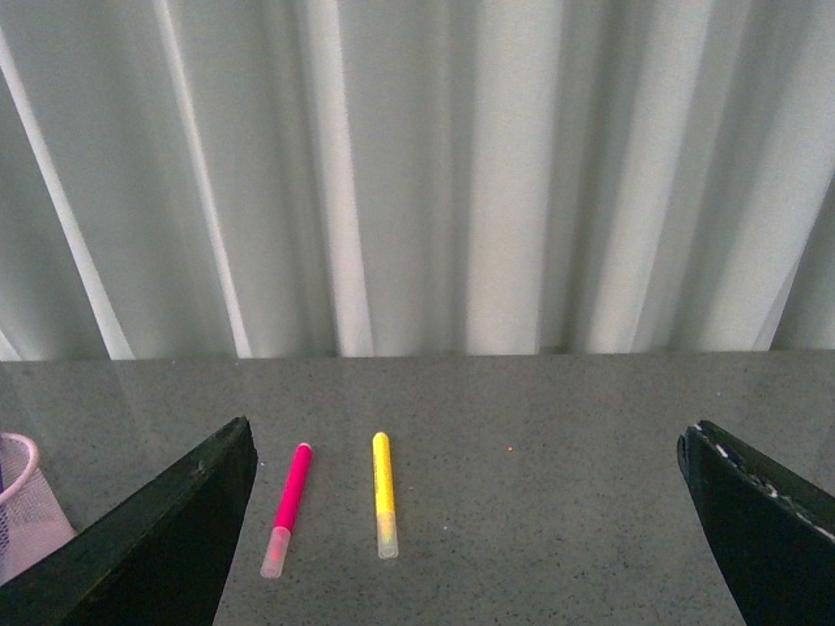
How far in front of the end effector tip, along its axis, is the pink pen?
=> Looking down the gripper's axis, the fingertips are behind the pink pen by 21.2 centimeters.
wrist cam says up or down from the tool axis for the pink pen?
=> For the fingers to point right at the pink pen, the wrist-cam view says move down.
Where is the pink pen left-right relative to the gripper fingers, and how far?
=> I need to move sideways to line up with the pink pen, and the move is 11.8 centimeters left.
